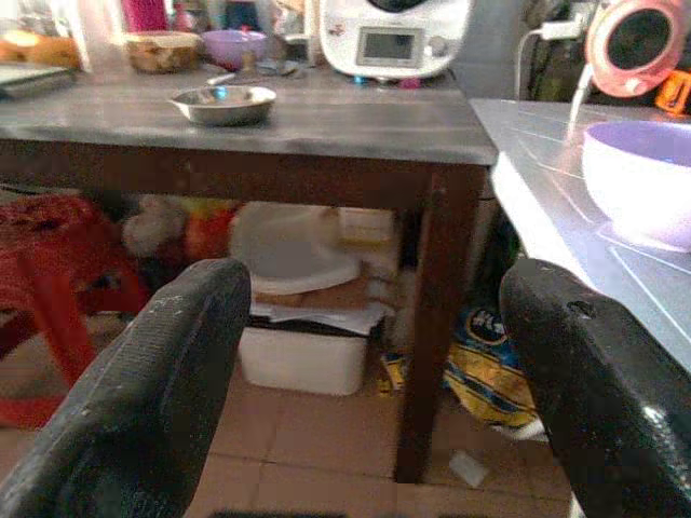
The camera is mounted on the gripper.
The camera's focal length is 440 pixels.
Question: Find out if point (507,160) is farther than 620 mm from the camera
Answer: No.

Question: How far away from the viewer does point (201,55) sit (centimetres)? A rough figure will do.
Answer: Looking through the camera, point (201,55) is about 94 cm away.

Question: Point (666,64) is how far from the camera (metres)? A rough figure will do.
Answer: The range from the camera to point (666,64) is 0.68 m.

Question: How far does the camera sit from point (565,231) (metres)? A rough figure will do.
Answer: The depth of point (565,231) is 0.31 m.

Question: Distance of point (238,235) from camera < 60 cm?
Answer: No.

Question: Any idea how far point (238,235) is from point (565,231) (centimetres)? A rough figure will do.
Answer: The distance of point (238,235) from point (565,231) is about 93 cm.

